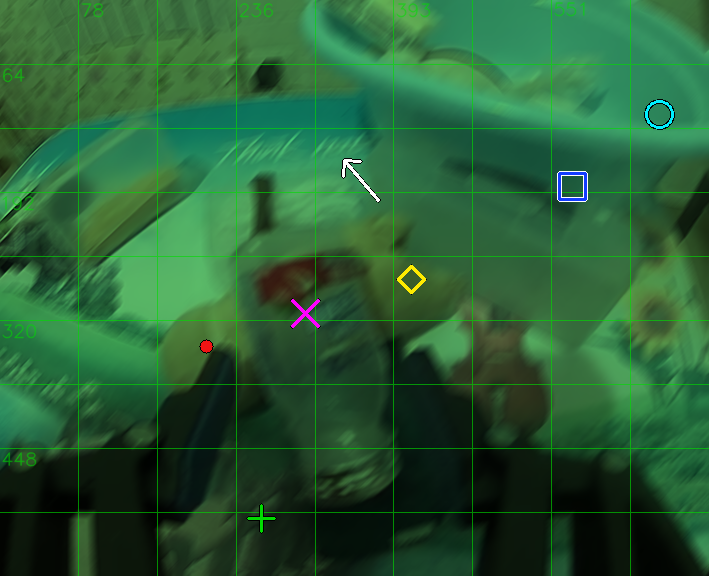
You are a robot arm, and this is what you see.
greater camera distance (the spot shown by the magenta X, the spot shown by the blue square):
the spot shown by the blue square
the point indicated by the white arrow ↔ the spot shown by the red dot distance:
162 mm
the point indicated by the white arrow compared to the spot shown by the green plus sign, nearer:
the spot shown by the green plus sign
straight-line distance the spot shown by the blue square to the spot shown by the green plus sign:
173 mm
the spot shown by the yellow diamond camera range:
150 mm
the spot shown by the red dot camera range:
135 mm
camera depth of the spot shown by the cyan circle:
191 mm
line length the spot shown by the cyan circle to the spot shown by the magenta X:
256 mm
